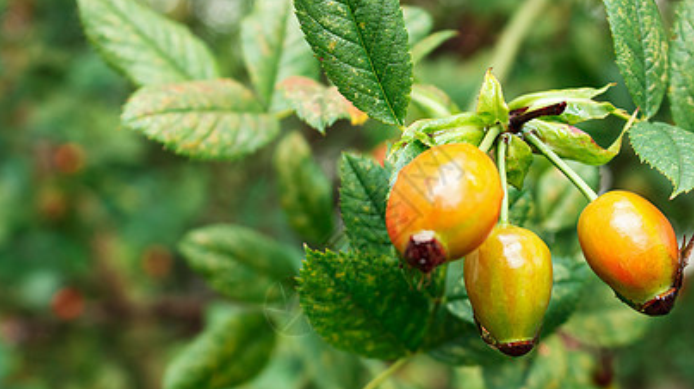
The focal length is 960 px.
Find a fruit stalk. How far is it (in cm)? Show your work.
Location: (503, 183)
Edges: (501, 138), (505, 224)
Size in pixels = sqrt((505 - 501)^2 + (224 - 138)^2) = 86 px
Physical size ≈ 1.2 cm
Distance = focal length * physical size / size in pixels = 960 * 1.2 / 86 = 13.4 cm
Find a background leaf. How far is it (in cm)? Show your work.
Location: (202, 117)
Edges: (123, 109), (278, 128)
Size in pixels = sqrt((278 - 123)^2 + (128 - 109)^2) = 156 px
Physical size ≈ 2.8 cm
Distance = focal length * physical size / size in pixels = 960 * 2.8 / 156 = 17.2 cm
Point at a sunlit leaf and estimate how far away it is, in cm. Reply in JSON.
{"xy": [675, 155], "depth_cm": 13.4}
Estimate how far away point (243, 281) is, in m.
0.22
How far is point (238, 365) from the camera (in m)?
0.21
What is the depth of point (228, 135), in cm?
17.5
